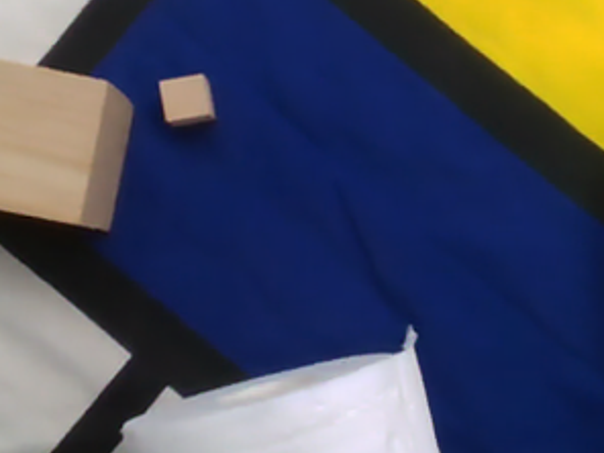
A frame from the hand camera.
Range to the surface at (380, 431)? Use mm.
321 millimeters
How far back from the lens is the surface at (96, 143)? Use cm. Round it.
37 centimeters
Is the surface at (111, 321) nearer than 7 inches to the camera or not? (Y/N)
N
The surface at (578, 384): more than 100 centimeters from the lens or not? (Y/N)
N
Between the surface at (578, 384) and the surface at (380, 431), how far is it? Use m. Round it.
0.14 meters
